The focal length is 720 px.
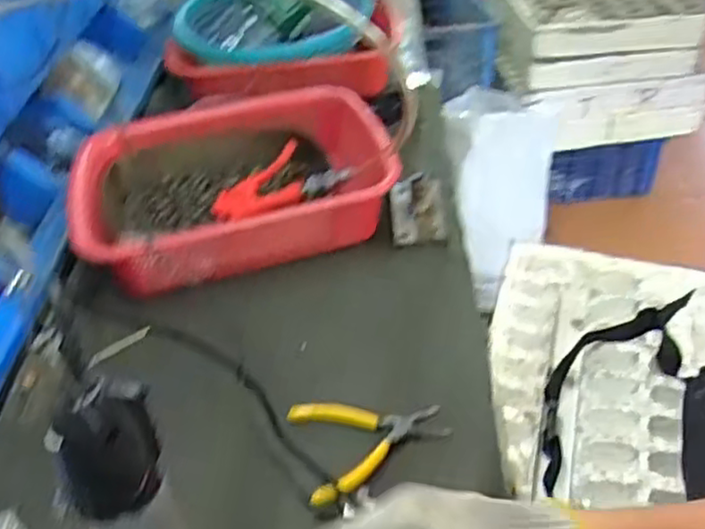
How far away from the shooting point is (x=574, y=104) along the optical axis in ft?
6.20

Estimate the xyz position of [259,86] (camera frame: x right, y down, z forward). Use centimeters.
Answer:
(-14.0, -27.1, 109.8)

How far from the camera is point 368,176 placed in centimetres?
80.6

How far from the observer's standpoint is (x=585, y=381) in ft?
2.77

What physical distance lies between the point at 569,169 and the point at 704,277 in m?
1.25

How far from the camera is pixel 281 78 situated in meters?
1.09

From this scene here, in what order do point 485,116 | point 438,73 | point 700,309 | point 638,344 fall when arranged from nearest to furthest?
point 638,344 < point 700,309 < point 485,116 < point 438,73

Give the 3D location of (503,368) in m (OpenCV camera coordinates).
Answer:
(0.174, 0.120, 0.816)

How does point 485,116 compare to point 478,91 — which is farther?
point 478,91

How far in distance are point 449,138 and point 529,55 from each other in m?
0.45

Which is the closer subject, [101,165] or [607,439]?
[607,439]

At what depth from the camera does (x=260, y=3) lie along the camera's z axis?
1063mm

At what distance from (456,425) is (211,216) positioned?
1.397 feet

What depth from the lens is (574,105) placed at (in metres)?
1.89

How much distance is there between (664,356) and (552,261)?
200mm

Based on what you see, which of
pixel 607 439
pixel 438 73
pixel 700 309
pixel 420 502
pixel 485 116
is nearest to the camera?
pixel 420 502

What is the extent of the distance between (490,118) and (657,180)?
974 mm

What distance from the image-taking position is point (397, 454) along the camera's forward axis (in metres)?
0.61

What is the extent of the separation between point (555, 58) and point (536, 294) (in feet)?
3.59

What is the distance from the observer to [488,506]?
37.1 cm

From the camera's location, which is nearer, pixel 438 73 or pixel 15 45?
pixel 15 45

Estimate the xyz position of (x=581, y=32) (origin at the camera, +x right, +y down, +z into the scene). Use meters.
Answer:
(0.596, -0.605, 1.836)

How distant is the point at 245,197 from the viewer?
0.86 meters
